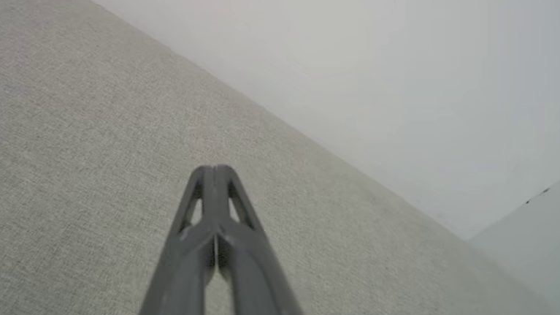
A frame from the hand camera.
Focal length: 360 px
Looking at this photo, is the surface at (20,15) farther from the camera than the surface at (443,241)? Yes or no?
No.
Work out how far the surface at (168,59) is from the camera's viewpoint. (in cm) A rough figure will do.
41
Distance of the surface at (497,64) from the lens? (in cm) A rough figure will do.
68
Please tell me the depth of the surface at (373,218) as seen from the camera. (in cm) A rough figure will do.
43
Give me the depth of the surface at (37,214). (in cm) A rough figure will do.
18
